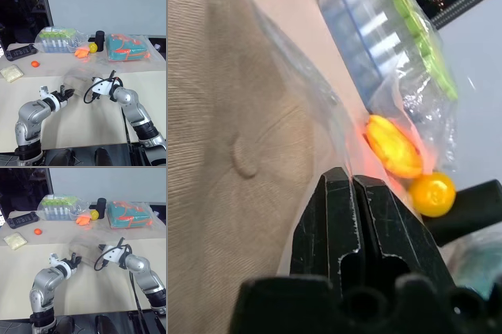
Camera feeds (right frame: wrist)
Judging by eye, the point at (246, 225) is 157 mm from the camera.
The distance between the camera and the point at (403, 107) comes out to 440 mm.
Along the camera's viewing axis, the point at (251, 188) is 168 mm out.
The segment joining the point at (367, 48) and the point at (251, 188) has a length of 378 mm.
